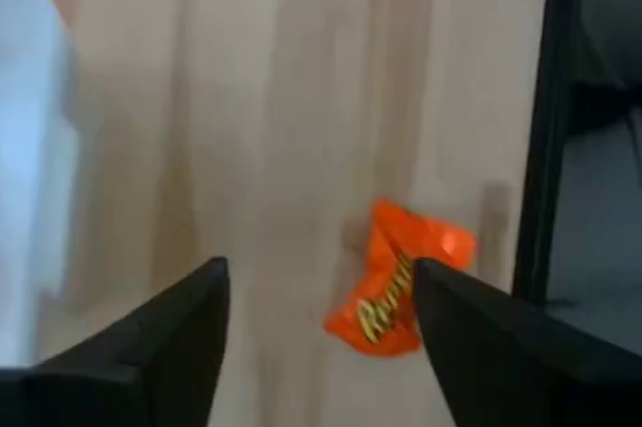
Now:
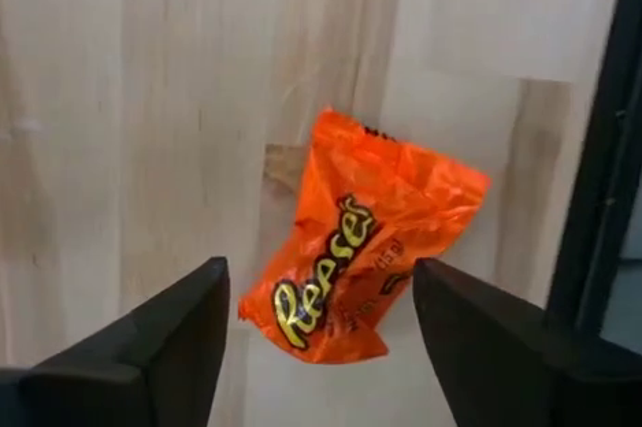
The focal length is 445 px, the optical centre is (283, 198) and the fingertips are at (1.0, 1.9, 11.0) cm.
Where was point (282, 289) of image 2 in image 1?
[364, 306]
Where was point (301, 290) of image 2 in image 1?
[378, 306]
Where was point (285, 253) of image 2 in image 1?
[363, 285]
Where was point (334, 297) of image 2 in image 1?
[398, 309]
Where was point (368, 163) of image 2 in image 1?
[409, 231]
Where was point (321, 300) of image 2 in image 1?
[390, 312]
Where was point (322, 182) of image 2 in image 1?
[385, 242]
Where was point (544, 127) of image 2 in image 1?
[498, 212]
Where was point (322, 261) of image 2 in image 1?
[389, 287]
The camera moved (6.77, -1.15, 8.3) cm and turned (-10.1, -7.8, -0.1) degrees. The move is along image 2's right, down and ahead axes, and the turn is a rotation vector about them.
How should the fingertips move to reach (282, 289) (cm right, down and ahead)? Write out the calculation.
Same point in image 1: (364, 306)
Lens distortion: small
With the camera's turn undone = (364, 306) rotated by (10.1, 7.8, 0.1) degrees = (425, 228)
Shift in x = 425 - 282 = 143 px
Pixels from centre = 425 - 283 = 142 px
Depth = (focal length · move right - pixels from centre · move ahead) / shift = (445 · 6.77 - 142 · 8.3) / 143 = (3012.65 - 1178.6) / 143 = 1834.05 / 143 = 12.8 cm
Right of the camera = (x - centre x) · depth / focal length = (282 - 283) · 12.8 / 445 = 0.0 cm
Down from the camera = (y - centre y) · depth / focal length = (289 - 198) · 12.8 / 445 = 2.6 cm
From the fingertips = (right, down, depth) - fingertips = (0.0, 2.6, 12.8) - (1.0, 1.9, 11.0) = (-1.0, 0.7, 1.8) cm
Between the fingers? maybe
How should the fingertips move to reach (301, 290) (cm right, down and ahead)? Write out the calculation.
Same point in image 1: (378, 306)
Lens distortion: small
With the camera's turn undone = (378, 306) rotated by (10.1, 7.8, 0.1) degrees = (440, 228)
Shift in x = 440 - 301 = 139 px
Pixels from centre = 440 - 283 = 157 px
Depth = (focal length · move right - pixels from centre · move ahead) / shift = (445 · 6.77 - 157 · 8.3) / 139 = (3012.65 - 1303.1) / 139 = 1709.55 / 139 = 12.3 cm
Right of the camera = (x - centre x) · depth / focal length = (301 - 283) · 12.3 / 445 = 0.5 cm
Down from the camera = (y - centre y) · depth / focal length = (290 - 198) · 12.3 / 445 = 2.5 cm
From the fingertips = (right, down, depth) - fingertips = (0.5, 2.5, 12.3) - (1.0, 1.9, 11.0) = (-0.5, 0.6, 1.3) cm
Between the fingers? maybe
